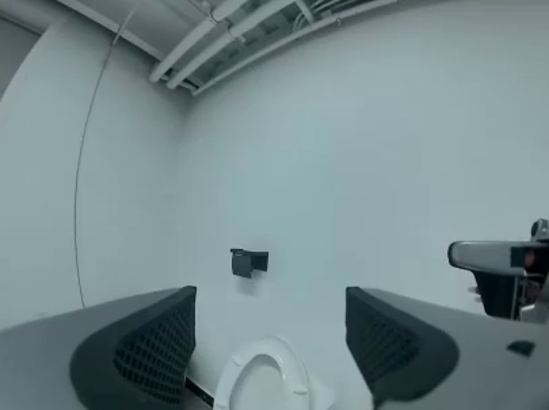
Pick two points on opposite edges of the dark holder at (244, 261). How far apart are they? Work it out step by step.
Physical span ≈ 17.7 cm
Opposite edges: (232, 263), (267, 263)
Apparent span = 267 − 232 = 35 px
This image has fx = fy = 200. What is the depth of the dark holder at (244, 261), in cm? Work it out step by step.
Depth = focal length × physical span ÷ apparent span = 200 × 17.7 ÷ 35 = 101.1 cm
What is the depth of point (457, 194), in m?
0.594
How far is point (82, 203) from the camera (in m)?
1.176
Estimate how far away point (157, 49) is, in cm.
155.0
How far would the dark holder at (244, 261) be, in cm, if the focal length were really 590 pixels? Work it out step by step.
Depth = focal length × physical span ÷ apparent span = 590 × 17.7 ÷ 35 = 298.4 cm
